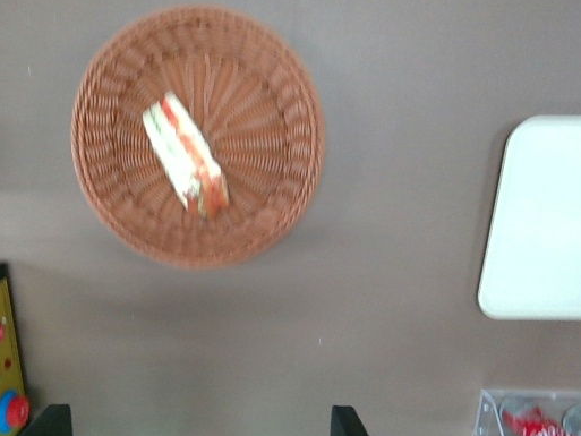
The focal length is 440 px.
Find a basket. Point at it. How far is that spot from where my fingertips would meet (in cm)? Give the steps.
Where the fingertips would meet: at (205, 412), depth ≈ 16.3 cm
Basket: at (246, 90), depth ≈ 53.2 cm
Forward = object depth - fingertip depth = 53.2 - 16.3 = 36.9 cm
Right of the fingertips ≈ 2.3 cm
Down from the fingertips ≈ -27.3 cm
Straight-line distance = √(forward² + right² + down²) = √(36.9² + 2.3² + (-27.3)²) = 46.0 cm
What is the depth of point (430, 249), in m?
0.596
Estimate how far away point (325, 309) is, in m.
0.628
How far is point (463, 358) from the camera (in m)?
0.646
